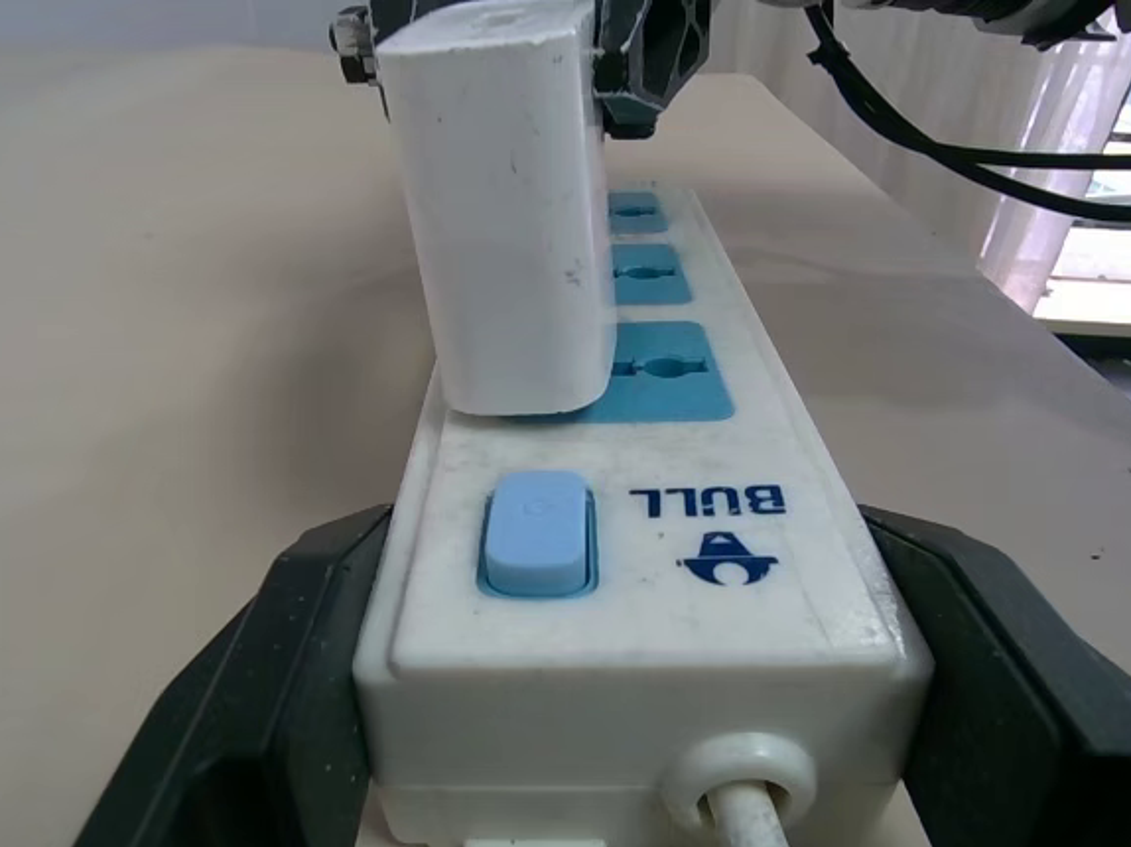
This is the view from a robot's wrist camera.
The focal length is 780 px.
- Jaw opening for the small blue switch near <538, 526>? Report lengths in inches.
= 0.5
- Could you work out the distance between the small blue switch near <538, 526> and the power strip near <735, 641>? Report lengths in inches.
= 0.9
